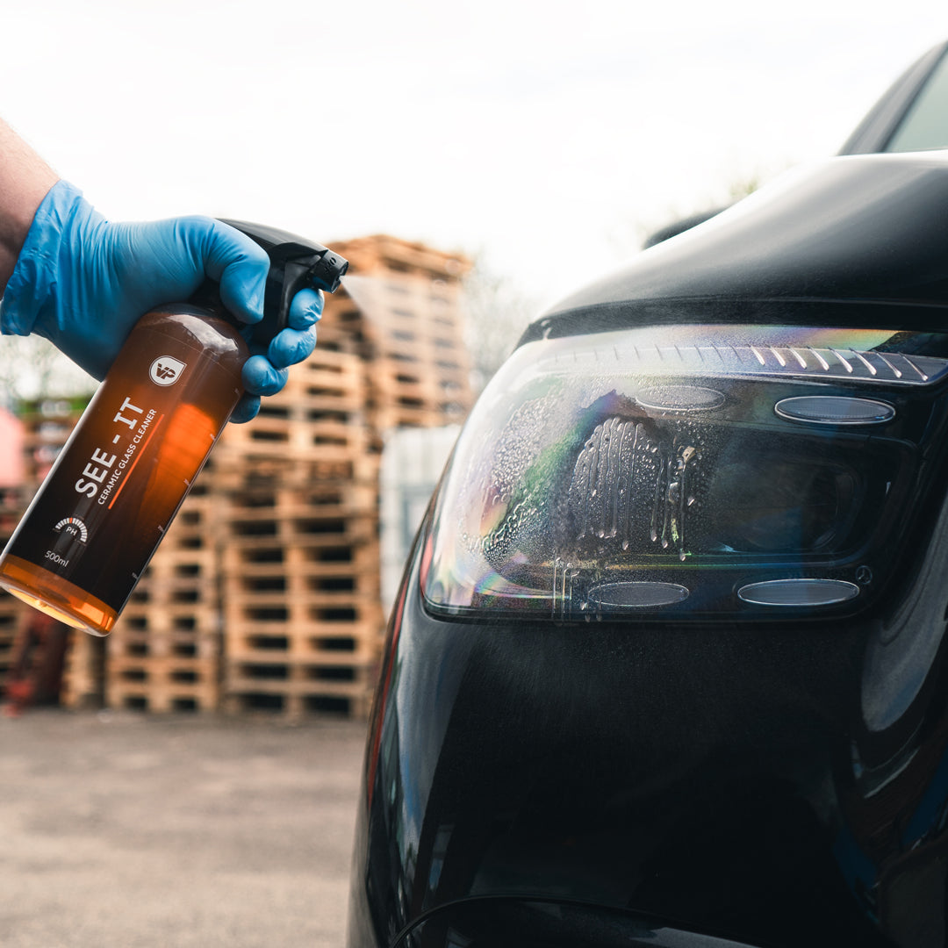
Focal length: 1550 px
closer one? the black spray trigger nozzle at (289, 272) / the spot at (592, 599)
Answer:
the spot at (592, 599)
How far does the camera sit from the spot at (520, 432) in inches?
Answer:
around 29.0 inches
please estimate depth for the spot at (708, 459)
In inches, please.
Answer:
around 27.7 inches
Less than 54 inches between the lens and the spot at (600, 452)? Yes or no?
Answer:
yes
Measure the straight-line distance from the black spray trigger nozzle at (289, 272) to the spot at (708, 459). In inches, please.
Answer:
around 11.0 inches
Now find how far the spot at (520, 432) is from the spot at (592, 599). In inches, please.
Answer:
around 3.5 inches
